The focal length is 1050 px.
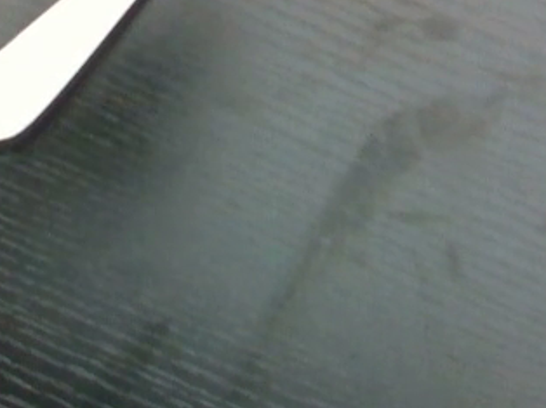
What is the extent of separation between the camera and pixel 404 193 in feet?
0.961

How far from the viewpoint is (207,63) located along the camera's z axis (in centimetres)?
31.0

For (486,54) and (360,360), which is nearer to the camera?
(360,360)

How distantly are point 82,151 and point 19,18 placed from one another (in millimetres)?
49

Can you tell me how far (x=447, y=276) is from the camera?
28.2 cm

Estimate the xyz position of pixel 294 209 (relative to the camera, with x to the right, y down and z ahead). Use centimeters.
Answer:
(0.6, 0.1, 28.9)

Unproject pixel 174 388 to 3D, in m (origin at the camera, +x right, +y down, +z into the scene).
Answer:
(-0.025, 0.047, 0.263)

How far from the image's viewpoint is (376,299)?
0.277 metres

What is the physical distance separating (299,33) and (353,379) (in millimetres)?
107

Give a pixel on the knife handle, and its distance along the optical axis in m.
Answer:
(108, 2), 0.319 m

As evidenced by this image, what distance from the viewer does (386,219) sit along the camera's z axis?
0.289 m

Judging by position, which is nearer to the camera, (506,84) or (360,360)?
(360,360)

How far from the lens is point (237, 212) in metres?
0.288

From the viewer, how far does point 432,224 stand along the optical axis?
28.9 cm

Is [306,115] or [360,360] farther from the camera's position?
[306,115]

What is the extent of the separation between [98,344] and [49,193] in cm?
4.7

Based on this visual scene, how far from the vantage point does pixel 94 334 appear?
269mm

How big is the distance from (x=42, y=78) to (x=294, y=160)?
76 mm
